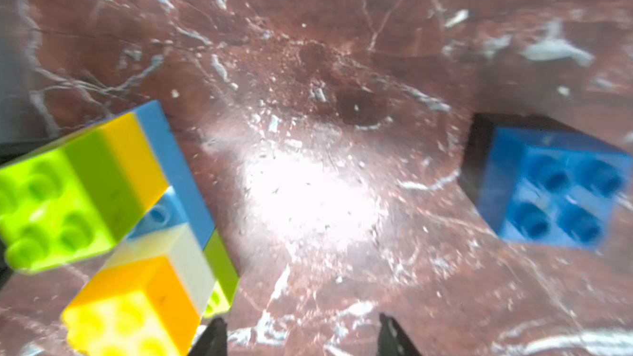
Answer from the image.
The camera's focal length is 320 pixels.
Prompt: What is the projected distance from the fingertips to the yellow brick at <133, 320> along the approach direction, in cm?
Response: 0.7cm

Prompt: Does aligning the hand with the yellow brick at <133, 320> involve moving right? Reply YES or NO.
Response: NO

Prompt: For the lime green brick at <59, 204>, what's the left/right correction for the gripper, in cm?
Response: Left: 7.0cm

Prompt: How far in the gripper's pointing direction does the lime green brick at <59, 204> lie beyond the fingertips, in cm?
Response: 1.2cm

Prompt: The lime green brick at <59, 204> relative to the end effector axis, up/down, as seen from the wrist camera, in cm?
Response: Up: 3.4cm

